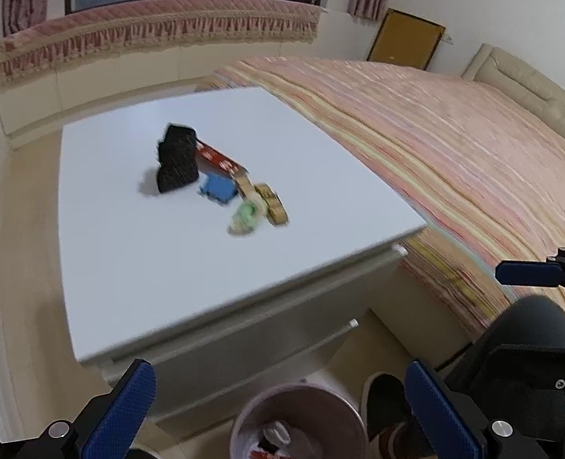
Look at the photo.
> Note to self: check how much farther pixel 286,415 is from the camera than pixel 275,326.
228 mm
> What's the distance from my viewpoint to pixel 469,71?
1922 mm
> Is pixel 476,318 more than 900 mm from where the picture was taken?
no
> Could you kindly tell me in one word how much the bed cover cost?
Unknown
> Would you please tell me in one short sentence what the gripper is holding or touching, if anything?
The gripper doesn't appear to be holding or touching anything.
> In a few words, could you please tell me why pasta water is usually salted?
To season the pasta
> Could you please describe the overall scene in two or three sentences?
A white table with a few small items on it, including a black object and a blue one, stands in what looks like a bedroom. Beside it is a bed with a striped cover, and a round container sits on the floor in front. Parts of a gripper are visible along the lower and right edges of the photo.
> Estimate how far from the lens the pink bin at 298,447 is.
494 mm
